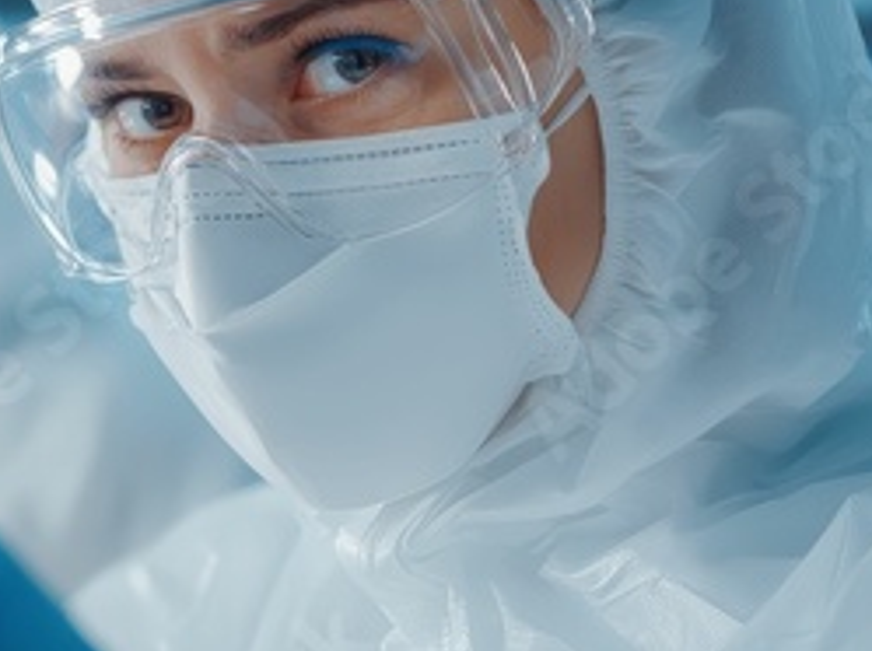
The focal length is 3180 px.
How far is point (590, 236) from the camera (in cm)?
86.7
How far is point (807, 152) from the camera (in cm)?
85.7
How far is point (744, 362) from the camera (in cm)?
85.0
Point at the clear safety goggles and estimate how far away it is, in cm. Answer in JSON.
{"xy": [288, 85], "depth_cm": 85.6}
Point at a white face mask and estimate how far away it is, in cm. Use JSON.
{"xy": [358, 309], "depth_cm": 85.2}
